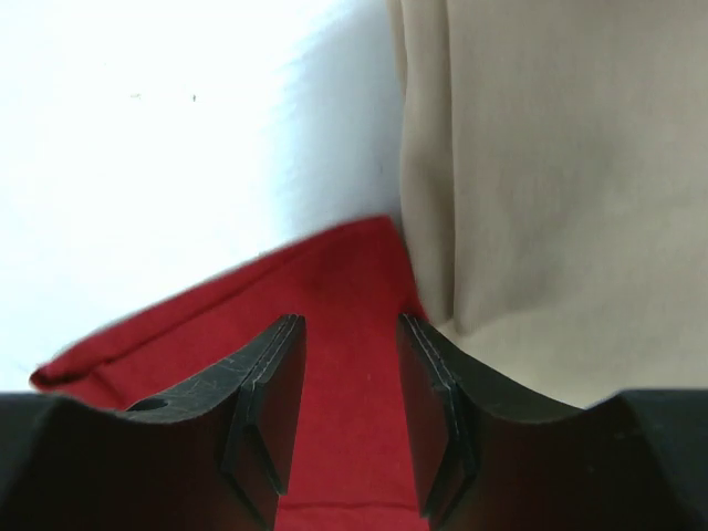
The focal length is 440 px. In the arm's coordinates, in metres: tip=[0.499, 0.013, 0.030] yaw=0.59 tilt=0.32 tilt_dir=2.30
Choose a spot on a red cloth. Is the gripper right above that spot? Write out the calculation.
Red cloth: at (347, 279)
Spot straight below the gripper: (345, 292)
Offset right in the image ≈ 0.002 m
Offset up in the image ≈ 0.006 m
Image right, in the arm's axes = (cos(yaw), sin(yaw)) = (cos(0.59), sin(0.59)) = (0.831, 0.556)
Image up, in the arm's axes = (-sin(yaw), cos(yaw)) = (-0.556, 0.831)
Move = offset right * image right + offset up * image up = 0.002 * (0.831, 0.556) + 0.006 * (-0.556, 0.831) = (-0.002, 0.006) m
Goal = tip + move = (0.499, 0.013) + (-0.002, 0.006) = (0.497, 0.019) m
Length of the move = sqrt((-0.002)^2 + 0.006^2) = 0.006 m
Lined up (within 0.02 m)? 0.006 < 0.02, so yes
